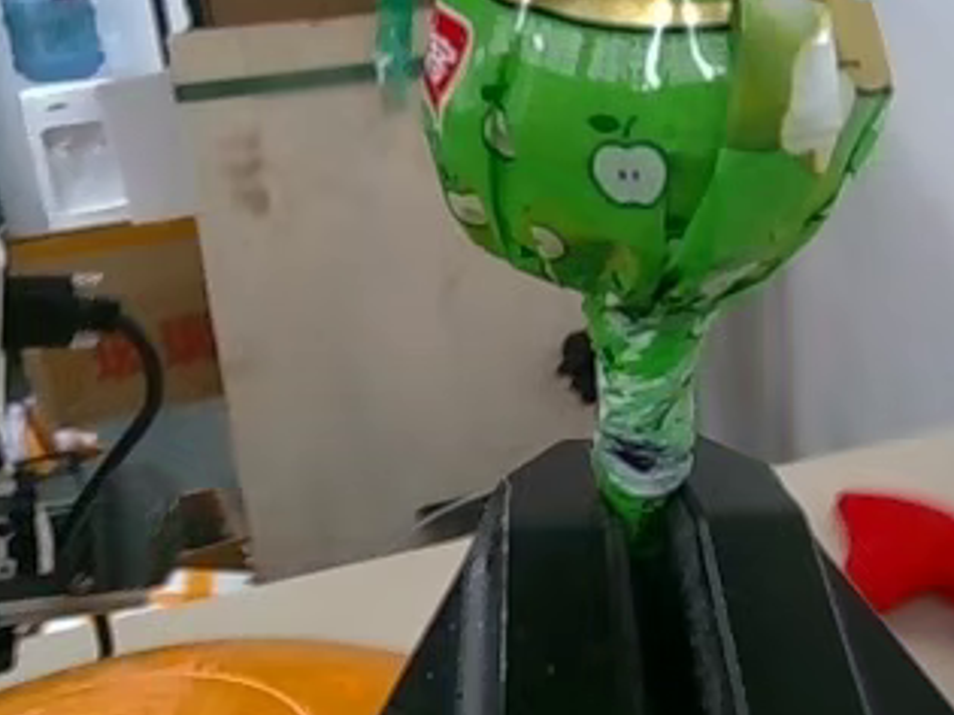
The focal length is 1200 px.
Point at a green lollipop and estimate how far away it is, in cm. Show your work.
Pixel: (658, 74)
Edges: (494, 252), (880, 43)
Apparent size = √((880 - 494)² + (252 - 43)²) = 439 px
Physical size ≈ 2.7 cm
Distance from the camera = focal length · physical size / apparent size = 1200 · 2.7 / 439 = 7.4 cm
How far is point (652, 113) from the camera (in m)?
0.069
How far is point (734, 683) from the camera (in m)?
0.066
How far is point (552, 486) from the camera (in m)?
0.082
